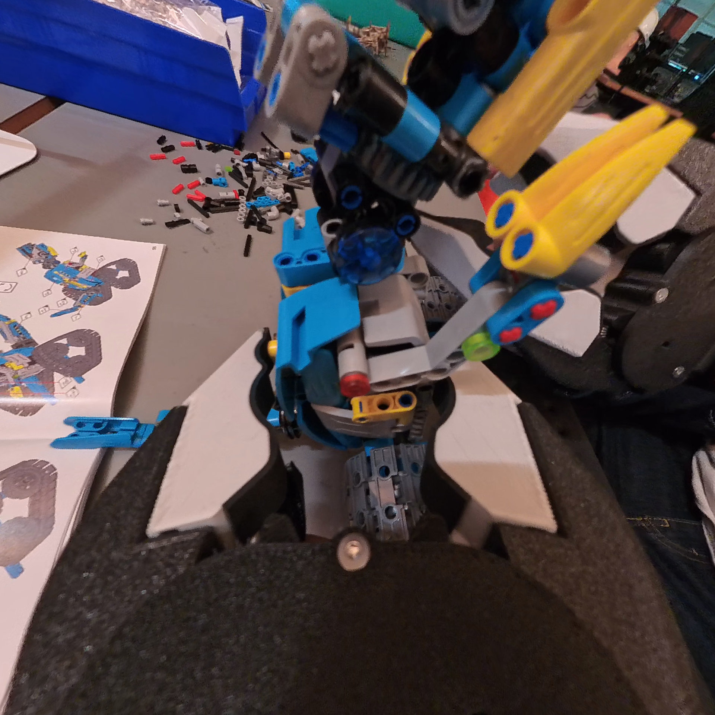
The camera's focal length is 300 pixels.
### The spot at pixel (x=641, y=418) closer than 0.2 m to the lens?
No

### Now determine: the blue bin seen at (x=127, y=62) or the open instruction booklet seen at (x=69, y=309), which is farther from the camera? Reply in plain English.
Of the pair the blue bin seen at (x=127, y=62) and the open instruction booklet seen at (x=69, y=309), the one farther out is the blue bin.

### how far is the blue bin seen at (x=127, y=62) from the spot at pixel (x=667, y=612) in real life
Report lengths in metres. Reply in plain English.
The segment joining the spot at pixel (x=667, y=612) and the blue bin seen at (x=127, y=62) has a length of 0.547 m.

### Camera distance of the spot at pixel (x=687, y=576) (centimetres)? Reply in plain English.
The distance from the camera to the spot at pixel (x=687, y=576) is 31.1 cm.

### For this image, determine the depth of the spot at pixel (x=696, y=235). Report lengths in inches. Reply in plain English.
The distance from the camera to the spot at pixel (x=696, y=235) is 4.6 in.

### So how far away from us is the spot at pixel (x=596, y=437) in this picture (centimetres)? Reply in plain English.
The distance between the lens and the spot at pixel (x=596, y=437) is 37.4 cm.

